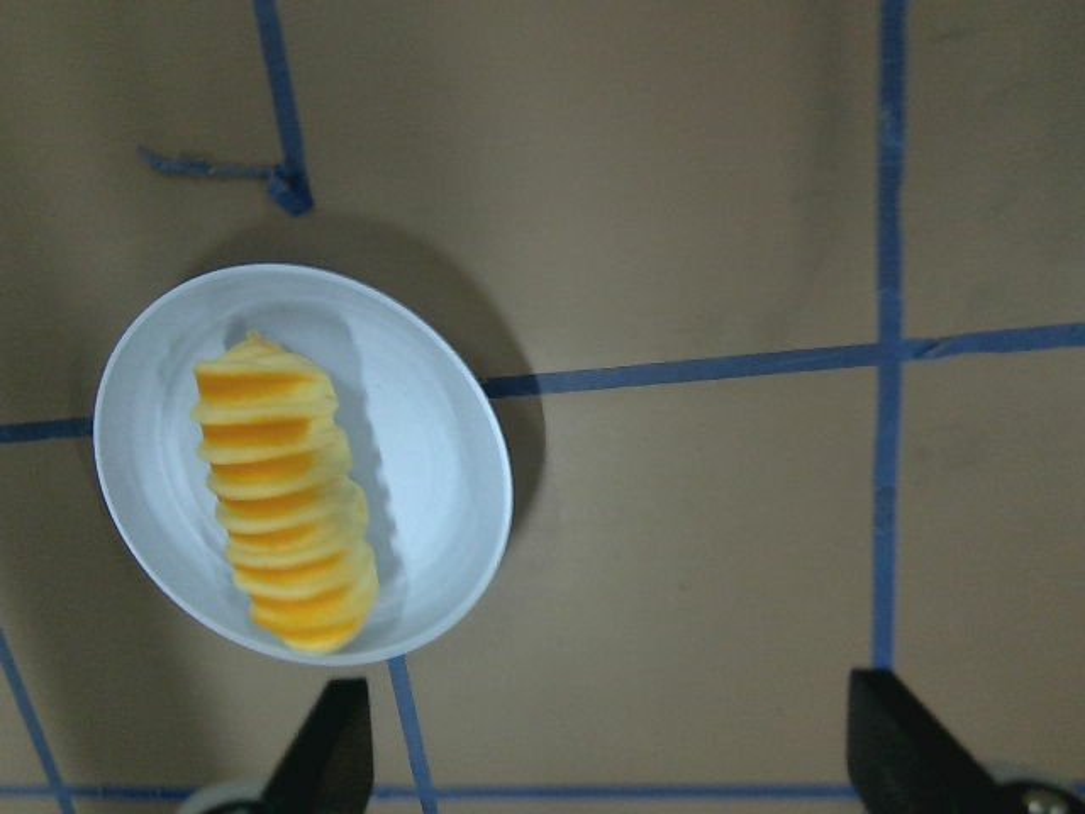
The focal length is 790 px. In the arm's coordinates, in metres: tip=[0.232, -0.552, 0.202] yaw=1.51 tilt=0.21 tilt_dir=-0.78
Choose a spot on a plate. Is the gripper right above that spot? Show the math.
Plate: pixel (416, 416)
Where the gripper would land: (634, 414)
Error right in the image ~ -0.101 m
Error up in the image ~ -0.001 m
Image right, in the arm's axes = (cos(yaw), sin(yaw)) = (cos(1.51), sin(1.51)) = (0.061, 0.998)
Image up, in the arm's axes = (-sin(yaw), cos(yaw)) = (-0.998, 0.061)
Move = error right * image right + error up * image up = -0.101 * (0.061, 0.998) + (-0.001) * (-0.998, 0.061) = (-0.005, -0.101) m
Target = tip + move = (0.232, -0.552) + (-0.005, -0.101) = (0.227, -0.653) m
Distance to move = sqrt((-0.005)**2 + (-0.101)**2) = 0.101 m
Lined up (within 0.02 m)? 0.101 >= 0.02, so no
